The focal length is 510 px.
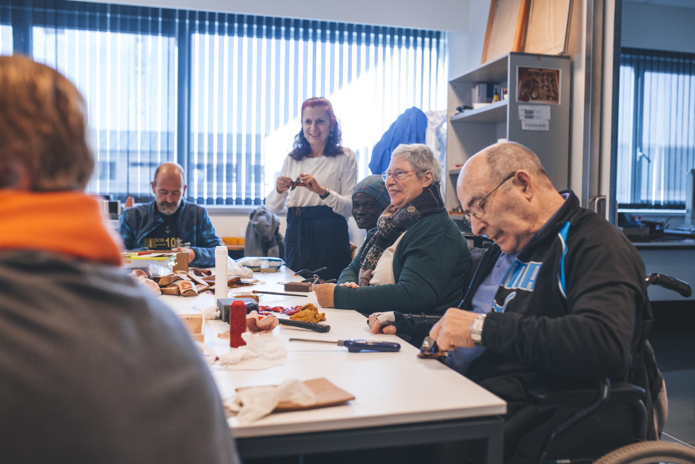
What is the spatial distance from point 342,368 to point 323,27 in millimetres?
5136

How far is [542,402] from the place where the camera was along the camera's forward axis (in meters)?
1.13

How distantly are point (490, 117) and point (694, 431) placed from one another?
2.58 metres

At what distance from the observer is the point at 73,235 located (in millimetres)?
564

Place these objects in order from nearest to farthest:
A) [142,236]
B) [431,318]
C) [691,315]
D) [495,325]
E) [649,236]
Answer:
[495,325]
[431,318]
[142,236]
[649,236]
[691,315]

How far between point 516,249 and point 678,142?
5.71 metres

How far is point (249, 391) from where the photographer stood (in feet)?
3.19

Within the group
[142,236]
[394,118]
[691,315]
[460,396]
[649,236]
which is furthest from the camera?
[394,118]

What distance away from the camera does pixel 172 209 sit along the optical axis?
3.27 metres

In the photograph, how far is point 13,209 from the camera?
0.54m

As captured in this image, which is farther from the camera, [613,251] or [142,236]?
[142,236]

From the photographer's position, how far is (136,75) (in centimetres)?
527

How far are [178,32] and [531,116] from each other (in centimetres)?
376

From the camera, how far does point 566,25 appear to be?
3.40 m

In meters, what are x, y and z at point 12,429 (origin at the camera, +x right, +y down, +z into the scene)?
(-0.35, 0.20, 0.53)

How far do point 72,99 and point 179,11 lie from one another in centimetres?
536

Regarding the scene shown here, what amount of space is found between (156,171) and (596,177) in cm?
283

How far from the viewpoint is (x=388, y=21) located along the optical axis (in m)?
5.51

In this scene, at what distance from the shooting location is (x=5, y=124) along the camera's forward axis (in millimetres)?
545

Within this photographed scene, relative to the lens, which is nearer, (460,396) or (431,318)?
(460,396)

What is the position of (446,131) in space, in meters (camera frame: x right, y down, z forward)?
(0.87, -0.88, 4.46)

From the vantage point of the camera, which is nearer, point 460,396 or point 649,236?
point 460,396

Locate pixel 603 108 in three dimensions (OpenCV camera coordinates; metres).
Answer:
(1.66, -0.80, 3.31)
